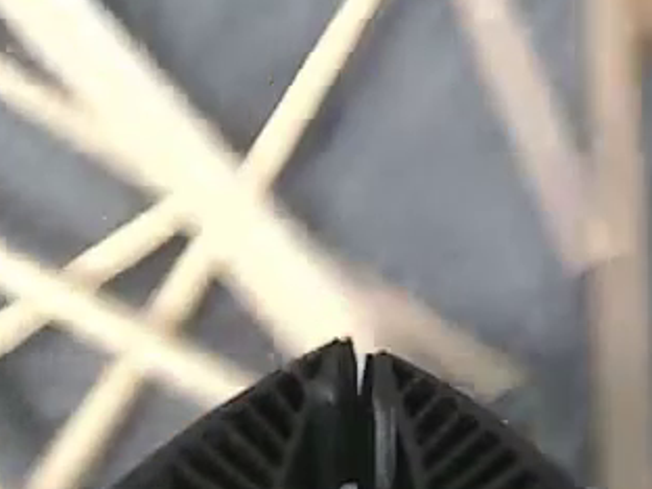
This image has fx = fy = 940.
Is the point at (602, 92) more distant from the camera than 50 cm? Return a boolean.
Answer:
False
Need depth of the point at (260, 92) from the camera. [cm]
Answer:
Maybe 17.5 cm.
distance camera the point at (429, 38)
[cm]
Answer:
Close to 18.2 cm.
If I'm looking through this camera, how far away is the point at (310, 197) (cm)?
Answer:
Roughly 17.4 cm.
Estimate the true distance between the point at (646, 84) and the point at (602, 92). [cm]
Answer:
About 1.3 cm apart.
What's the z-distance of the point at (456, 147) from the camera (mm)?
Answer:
I'd estimate 180 mm.
